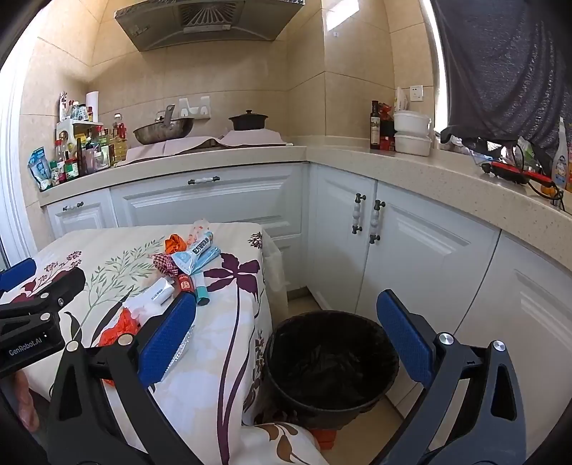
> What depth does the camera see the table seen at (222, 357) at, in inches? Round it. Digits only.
8
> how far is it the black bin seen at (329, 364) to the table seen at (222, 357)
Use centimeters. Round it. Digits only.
38
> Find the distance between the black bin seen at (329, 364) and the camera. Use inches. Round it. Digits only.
19
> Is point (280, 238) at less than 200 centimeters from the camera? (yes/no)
yes
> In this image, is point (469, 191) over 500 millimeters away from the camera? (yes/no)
no
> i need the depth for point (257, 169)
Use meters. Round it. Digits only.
0.80
